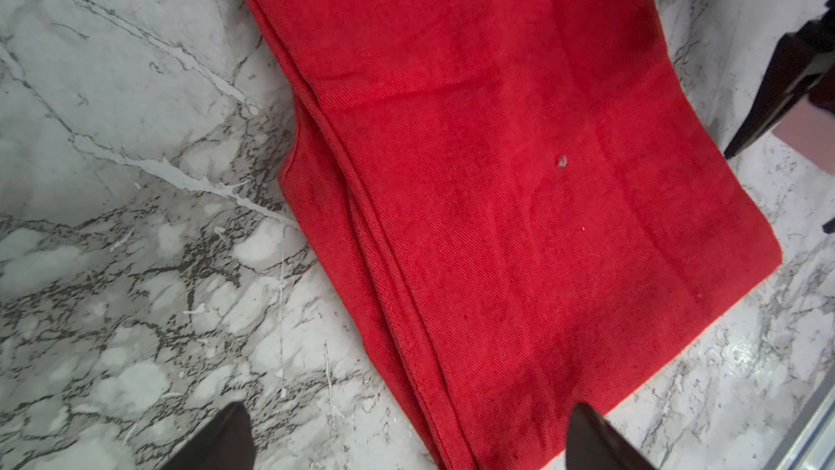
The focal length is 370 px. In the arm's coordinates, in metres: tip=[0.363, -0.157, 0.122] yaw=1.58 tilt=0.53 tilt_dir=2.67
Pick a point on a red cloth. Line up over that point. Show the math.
Red cloth: at (536, 229)
Going straight down, the gripper lands at: (350, 315)
Offset right in the image ≈ 0.112 m
Offset up in the image ≈ 0.038 m
Image right, in the arm's axes = (cos(yaw), sin(yaw)) = (cos(1.58), sin(1.58)) = (-0.009, 1.000)
Image up, in the arm's axes = (-sin(yaw), cos(yaw)) = (-1.000, -0.009)
Move = offset right × image right + offset up × image up = 0.112 × (-0.009, 1.000) + 0.038 × (-1.000, -0.009) = (-0.039, 0.112) m
Target = tip + move = (0.363, -0.157) + (-0.039, 0.112) = (0.324, -0.045) m
Length of the move = √((-0.039)² + 0.112²) = 0.119 m
Lined up already (within 0.02 m)? 0.119 ≥ 0.02, so no
